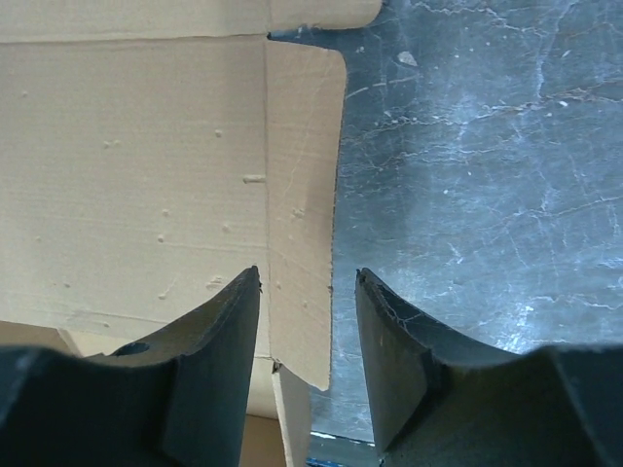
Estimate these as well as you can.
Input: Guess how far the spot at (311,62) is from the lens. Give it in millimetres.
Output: 180 millimetres
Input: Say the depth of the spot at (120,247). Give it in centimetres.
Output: 24.1 centimetres
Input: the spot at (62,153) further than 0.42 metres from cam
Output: no
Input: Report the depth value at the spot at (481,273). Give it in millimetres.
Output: 238 millimetres
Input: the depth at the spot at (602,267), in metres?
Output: 0.219 metres
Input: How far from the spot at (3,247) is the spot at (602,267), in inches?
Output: 15.3 inches
